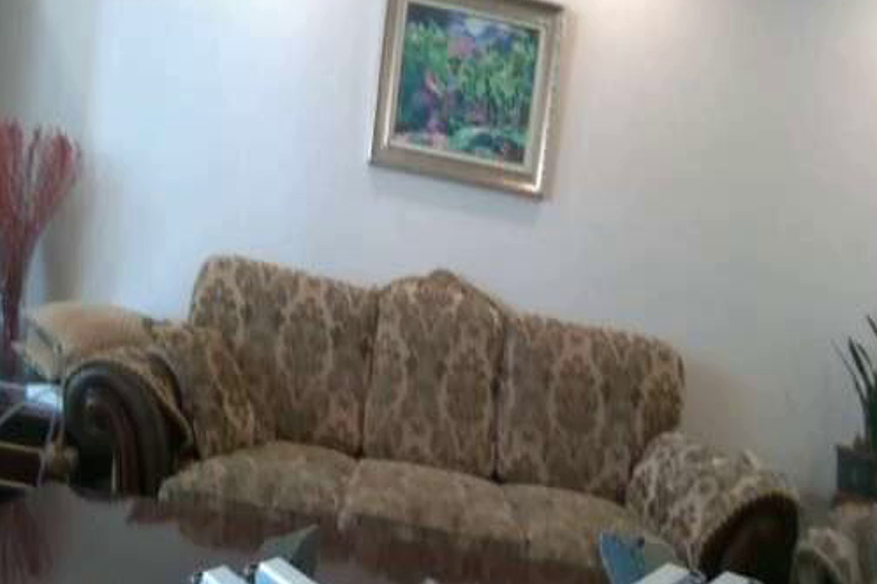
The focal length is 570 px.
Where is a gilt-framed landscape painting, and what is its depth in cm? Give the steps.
Position in the image: (465, 81)
Edges: (380, 65), (557, 103)
Apparent span = sqrt((557 - 380)^2 + (103 - 65)^2) = 181 px
Actual span ≈ 82.6 cm
Distance = focal length * actual span / apparent span = 570 * 82.6 / 181 = 260.1 cm
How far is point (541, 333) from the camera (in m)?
2.41
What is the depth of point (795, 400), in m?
2.73
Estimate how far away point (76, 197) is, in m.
2.61
